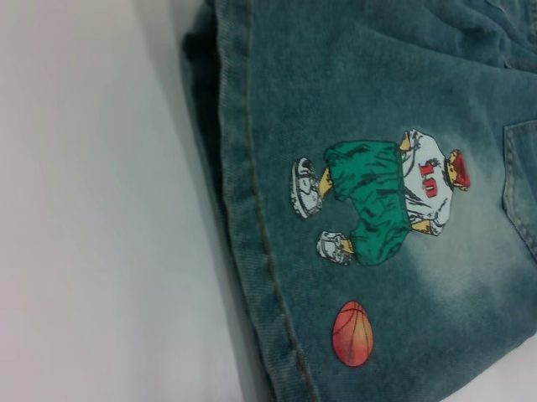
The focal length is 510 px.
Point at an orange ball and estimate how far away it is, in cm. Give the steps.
Position in the image: (352, 334)
Edge pixels: (352, 301), (352, 367)
Span in the image = 367 - 301 = 66 px
Real span ~ 2.7 cm
Distance = focal length * real span / span in the image = 510 * 2.7 / 66 = 20.9 cm
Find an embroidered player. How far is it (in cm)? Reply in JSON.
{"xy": [377, 202], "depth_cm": 24.6}
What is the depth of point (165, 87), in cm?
17.3
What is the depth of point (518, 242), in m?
0.347
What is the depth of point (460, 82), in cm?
30.3
